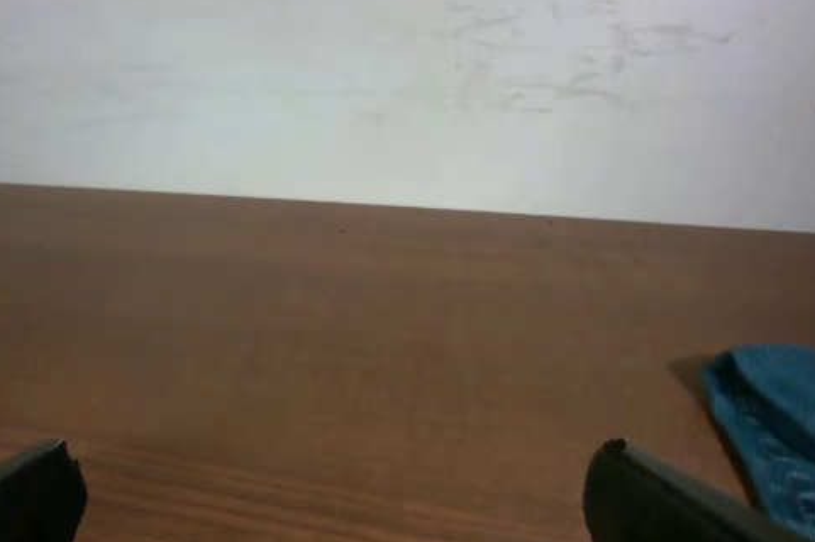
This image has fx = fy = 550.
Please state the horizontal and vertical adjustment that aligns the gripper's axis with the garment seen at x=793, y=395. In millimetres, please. Shift 265 mm to the right and 126 mm down.
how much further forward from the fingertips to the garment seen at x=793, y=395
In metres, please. Around 0.185 m to go.
